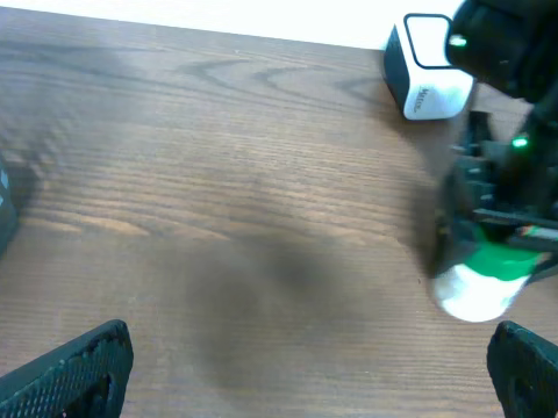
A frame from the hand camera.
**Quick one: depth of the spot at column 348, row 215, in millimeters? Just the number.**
391

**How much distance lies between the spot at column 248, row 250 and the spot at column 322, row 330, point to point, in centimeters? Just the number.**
10.0

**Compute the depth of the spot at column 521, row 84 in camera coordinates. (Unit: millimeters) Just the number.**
220

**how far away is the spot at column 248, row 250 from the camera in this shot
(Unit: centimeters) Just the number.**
35.9

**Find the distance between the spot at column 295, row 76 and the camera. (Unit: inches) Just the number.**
20.4

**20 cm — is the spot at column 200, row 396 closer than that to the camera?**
No

